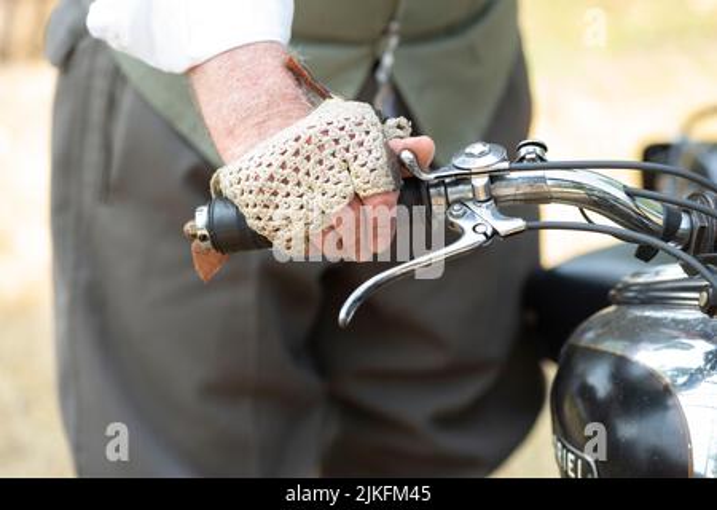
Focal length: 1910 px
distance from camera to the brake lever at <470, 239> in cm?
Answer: 107.3 cm
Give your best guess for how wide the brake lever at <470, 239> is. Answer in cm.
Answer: 2.6 cm
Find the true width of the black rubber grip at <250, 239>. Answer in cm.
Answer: 3.3 cm
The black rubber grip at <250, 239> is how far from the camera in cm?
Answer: 109.6 cm
